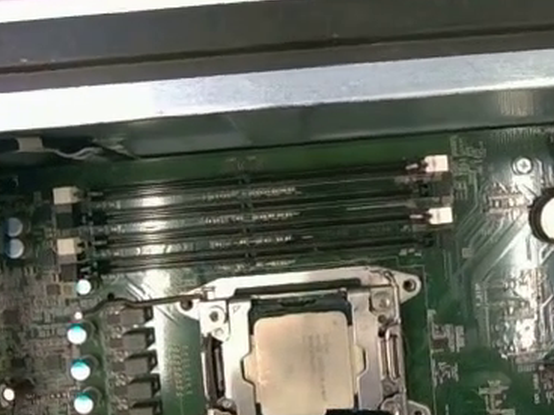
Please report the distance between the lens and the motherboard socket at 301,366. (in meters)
0.248m
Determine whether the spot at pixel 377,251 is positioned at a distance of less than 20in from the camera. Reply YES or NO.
YES
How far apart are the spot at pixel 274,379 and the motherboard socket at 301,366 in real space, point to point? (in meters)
0.013m
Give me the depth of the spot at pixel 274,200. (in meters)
0.254m
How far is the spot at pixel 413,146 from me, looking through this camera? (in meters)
0.251m
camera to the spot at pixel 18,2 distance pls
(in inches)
11.2in
